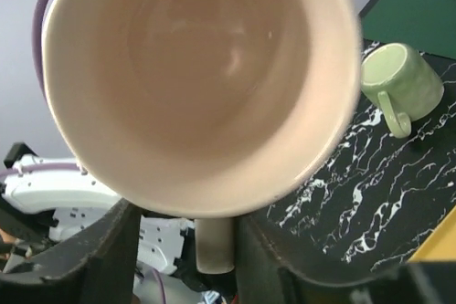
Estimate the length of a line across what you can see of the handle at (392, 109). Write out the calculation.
True size ≈ 7.0 cm
Edges: (383, 91), (406, 136)
Apparent size = sqrt((406 - 383)^2 + (136 - 91)^2) = 51 px
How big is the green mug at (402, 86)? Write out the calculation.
True size ≈ 11.4 cm
Edges: (376, 50), (423, 116)
Apparent size = sqrt((423 - 376)^2 + (116 - 50)^2) = 81 px
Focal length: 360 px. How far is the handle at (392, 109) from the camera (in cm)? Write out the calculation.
Depth = focal length * true size / apparent size = 360 * 7.0 / 51 = 49.4 cm
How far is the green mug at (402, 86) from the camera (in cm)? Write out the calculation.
Depth = focal length * true size / apparent size = 360 * 11.4 / 81 = 50.7 cm
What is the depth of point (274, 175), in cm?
10.4
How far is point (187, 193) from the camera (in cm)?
10.9
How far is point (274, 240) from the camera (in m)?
0.093
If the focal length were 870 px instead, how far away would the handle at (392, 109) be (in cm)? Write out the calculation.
Depth = focal length * true size / apparent size = 870 * 7.0 / 51 = 119.4 cm
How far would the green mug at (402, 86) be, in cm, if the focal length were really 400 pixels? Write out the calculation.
Depth = focal length * true size / apparent size = 400 * 11.4 / 81 = 56.3 cm
